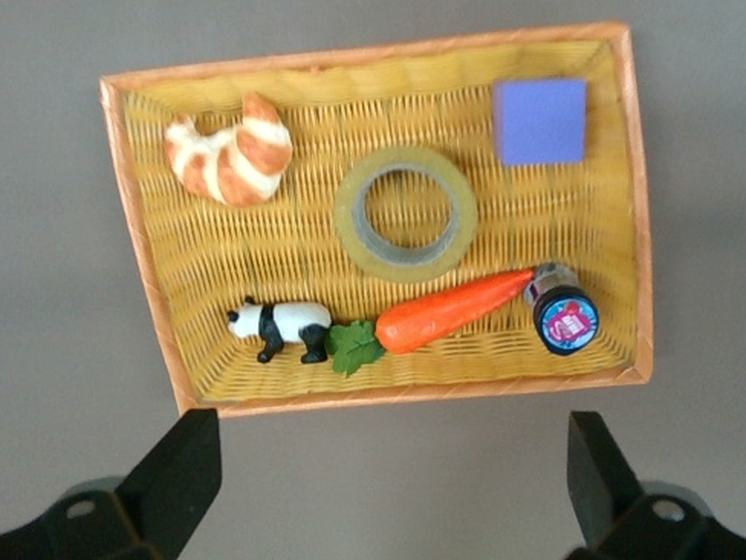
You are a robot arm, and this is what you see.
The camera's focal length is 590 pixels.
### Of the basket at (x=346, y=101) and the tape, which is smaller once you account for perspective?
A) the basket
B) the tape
B

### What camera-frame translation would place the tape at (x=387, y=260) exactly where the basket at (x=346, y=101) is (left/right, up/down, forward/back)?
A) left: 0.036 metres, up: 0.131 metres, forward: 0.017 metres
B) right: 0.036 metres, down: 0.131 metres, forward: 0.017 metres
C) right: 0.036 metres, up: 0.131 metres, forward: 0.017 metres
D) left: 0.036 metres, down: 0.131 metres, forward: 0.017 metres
A

